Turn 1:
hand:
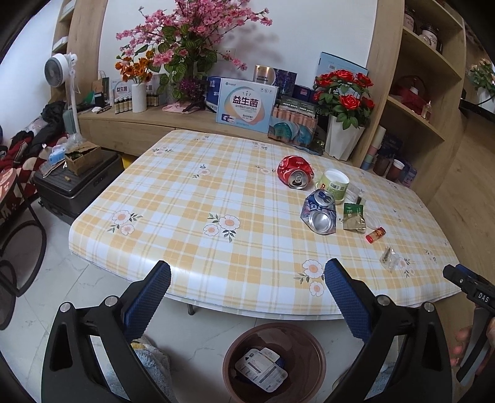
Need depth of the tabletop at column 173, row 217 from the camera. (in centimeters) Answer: I'd say 34 cm.
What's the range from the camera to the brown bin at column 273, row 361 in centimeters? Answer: The depth is 48 cm.
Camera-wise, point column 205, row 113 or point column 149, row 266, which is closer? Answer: Point column 149, row 266 is closer.
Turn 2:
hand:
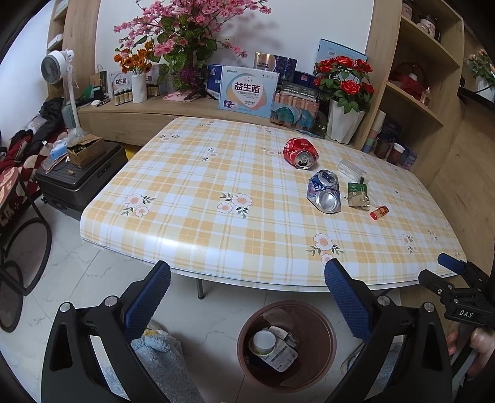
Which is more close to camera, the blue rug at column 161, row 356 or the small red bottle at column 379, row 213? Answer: The blue rug sits closer.
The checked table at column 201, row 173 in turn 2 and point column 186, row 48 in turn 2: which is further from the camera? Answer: The farther one is point column 186, row 48 in turn 2.
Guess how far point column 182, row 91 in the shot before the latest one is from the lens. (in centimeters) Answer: The camera is 95 cm from point column 182, row 91 in the shot before the latest one.
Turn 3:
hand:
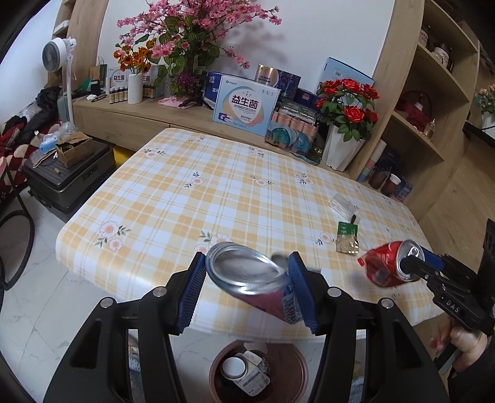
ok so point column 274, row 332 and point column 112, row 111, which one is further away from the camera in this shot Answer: That's point column 112, row 111.
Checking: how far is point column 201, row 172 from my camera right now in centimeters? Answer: Somewhere near 47 cm.
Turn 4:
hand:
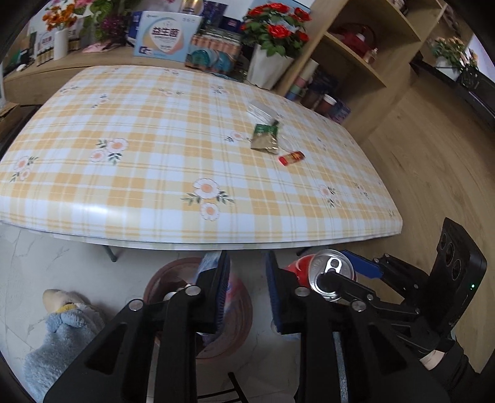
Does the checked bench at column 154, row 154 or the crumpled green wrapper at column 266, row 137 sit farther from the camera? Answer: The crumpled green wrapper is farther.
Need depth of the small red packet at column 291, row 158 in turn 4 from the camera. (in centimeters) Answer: About 41 cm.
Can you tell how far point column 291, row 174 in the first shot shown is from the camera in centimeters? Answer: That's 45 cm.
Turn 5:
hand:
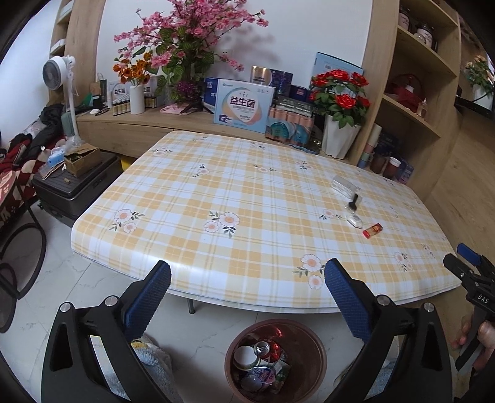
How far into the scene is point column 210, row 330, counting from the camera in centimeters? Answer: Maybe 59 cm.
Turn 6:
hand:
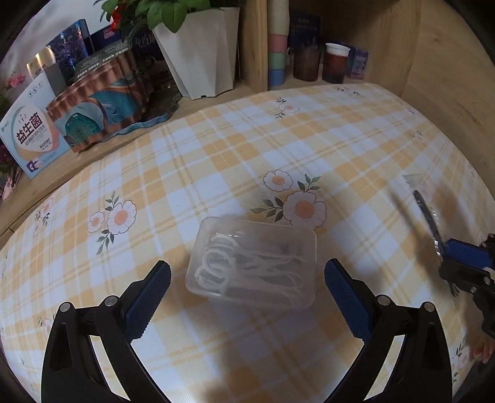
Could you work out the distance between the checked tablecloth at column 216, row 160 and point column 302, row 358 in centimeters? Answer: Roughly 19 cm in a straight line.
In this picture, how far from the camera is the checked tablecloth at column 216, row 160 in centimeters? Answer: I'd say 19 cm.
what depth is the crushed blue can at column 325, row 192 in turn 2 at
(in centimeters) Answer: 39 cm or so.
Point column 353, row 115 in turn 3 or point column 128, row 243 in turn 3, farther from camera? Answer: Point column 353, row 115 in turn 3 is deeper.
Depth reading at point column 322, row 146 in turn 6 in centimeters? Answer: The camera is 20 cm from point column 322, row 146 in turn 6.
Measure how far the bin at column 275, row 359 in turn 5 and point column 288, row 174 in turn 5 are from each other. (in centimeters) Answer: Close to 59 cm.
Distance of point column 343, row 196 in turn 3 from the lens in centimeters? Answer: I'd say 58 cm.
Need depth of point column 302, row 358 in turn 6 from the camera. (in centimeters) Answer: I'd estimate 9 cm.
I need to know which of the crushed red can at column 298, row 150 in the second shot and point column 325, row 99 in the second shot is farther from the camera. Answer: That would be point column 325, row 99 in the second shot.
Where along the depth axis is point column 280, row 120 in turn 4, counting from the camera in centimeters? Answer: Its depth is about 52 cm.
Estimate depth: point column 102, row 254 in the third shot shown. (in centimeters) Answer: Around 24 cm.
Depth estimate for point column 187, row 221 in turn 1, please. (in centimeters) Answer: It's about 34 cm away.
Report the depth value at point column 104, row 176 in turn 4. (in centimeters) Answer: Estimated at 21 cm.
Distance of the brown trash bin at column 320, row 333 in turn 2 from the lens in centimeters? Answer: Estimated at 43 cm.
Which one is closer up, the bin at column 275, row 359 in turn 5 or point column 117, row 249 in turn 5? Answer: Pretty sure it's point column 117, row 249 in turn 5.
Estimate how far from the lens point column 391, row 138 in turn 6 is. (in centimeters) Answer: 22 cm or so.
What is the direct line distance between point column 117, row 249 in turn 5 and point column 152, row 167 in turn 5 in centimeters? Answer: Just about 27 cm.
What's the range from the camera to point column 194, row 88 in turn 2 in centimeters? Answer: Looks like 97 cm.
